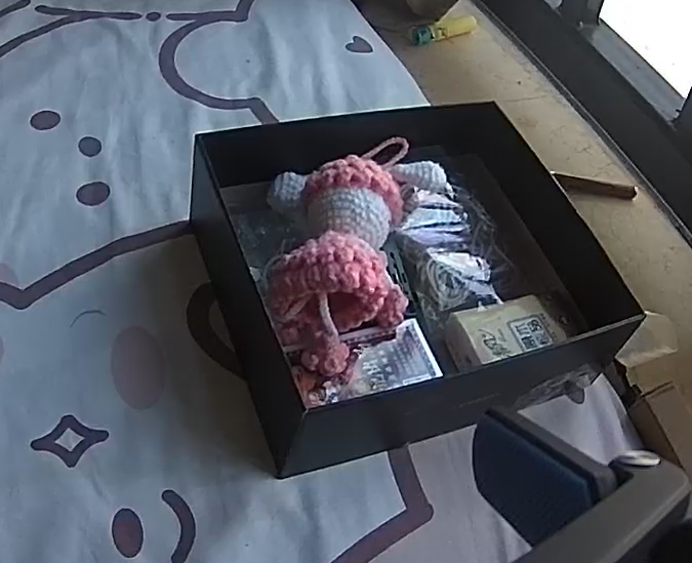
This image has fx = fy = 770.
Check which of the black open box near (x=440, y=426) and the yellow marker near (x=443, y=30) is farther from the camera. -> The yellow marker
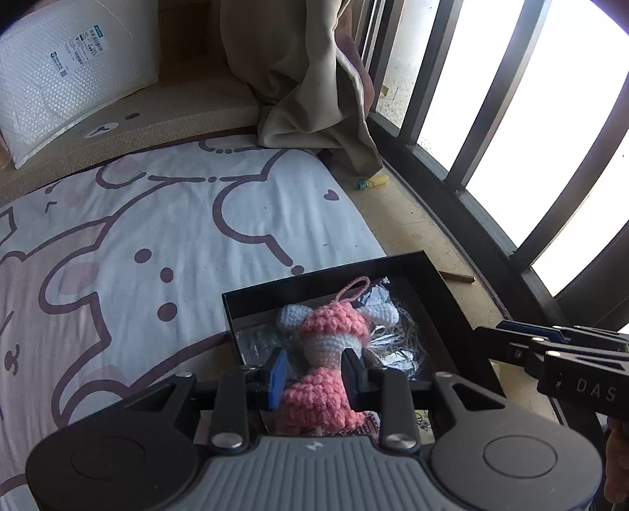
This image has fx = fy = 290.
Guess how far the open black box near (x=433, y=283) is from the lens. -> 27.2cm
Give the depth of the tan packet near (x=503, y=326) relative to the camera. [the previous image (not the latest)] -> 41.2cm
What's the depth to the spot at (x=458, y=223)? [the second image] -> 36.8cm
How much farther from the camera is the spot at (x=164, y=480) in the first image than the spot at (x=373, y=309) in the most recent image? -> 11.8cm
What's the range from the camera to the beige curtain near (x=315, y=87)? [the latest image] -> 35.4cm
